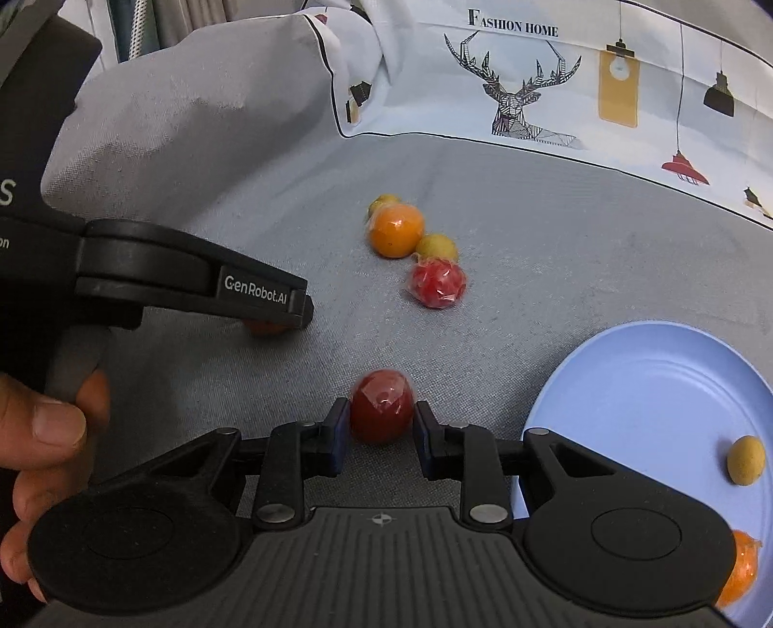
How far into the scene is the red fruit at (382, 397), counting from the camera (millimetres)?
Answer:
About 138 millimetres
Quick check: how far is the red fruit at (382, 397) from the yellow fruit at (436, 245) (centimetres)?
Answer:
About 12.4 centimetres
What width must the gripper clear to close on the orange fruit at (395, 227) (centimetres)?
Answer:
About 3.8 centimetres
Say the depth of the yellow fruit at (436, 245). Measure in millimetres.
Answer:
About 227 millimetres
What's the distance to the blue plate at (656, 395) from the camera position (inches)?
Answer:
About 6.2 inches
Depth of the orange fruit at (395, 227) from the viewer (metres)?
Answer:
About 0.234 metres
